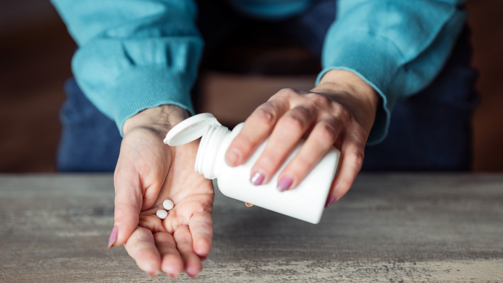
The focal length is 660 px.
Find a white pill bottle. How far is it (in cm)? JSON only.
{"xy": [240, 175], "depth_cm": 42.2}
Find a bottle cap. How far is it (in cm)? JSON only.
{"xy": [190, 129], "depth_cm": 45.0}
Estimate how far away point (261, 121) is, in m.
0.420
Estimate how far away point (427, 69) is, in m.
0.592
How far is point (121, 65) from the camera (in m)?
0.563
